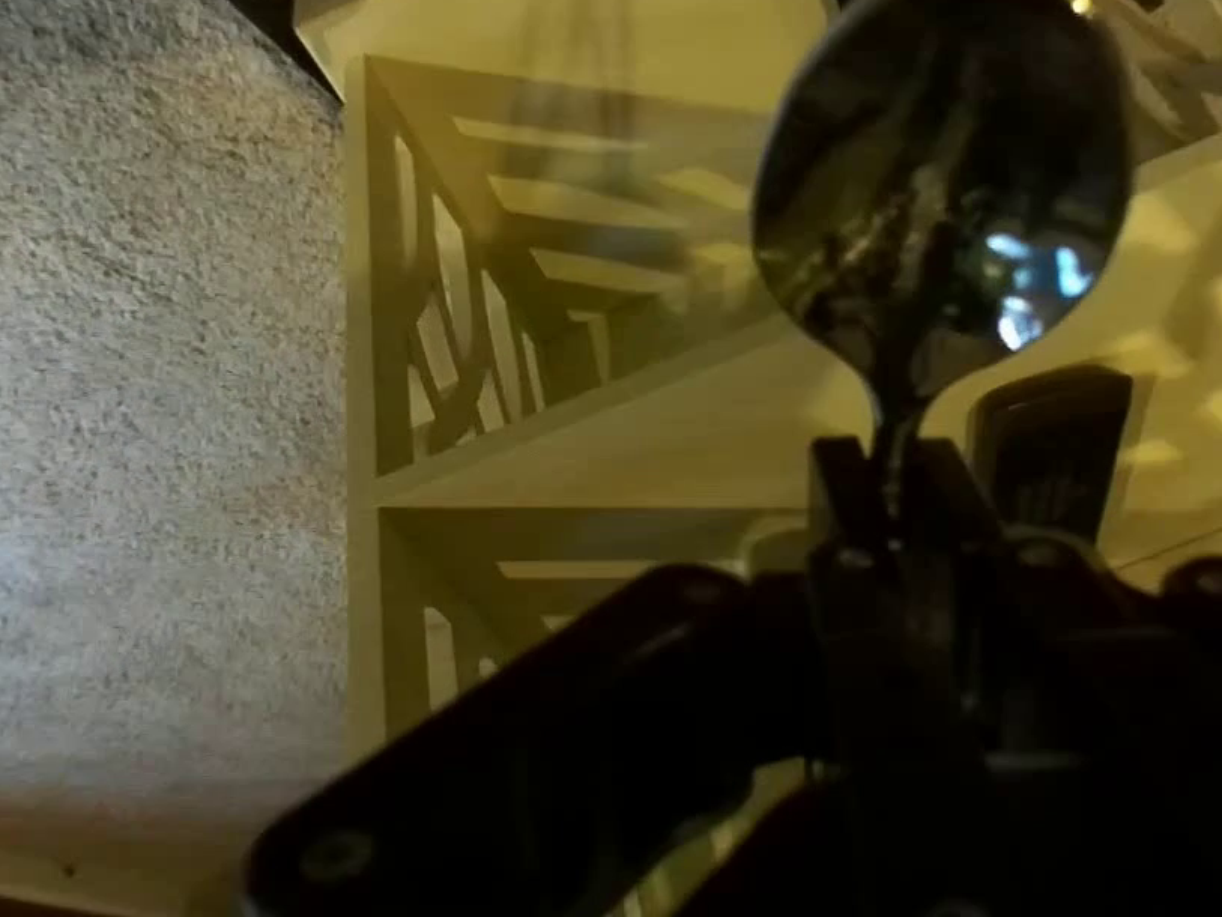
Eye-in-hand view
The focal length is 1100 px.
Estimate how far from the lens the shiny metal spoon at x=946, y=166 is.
roughly 13.0 centimetres
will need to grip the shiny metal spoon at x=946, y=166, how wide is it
roughly 4.9 centimetres
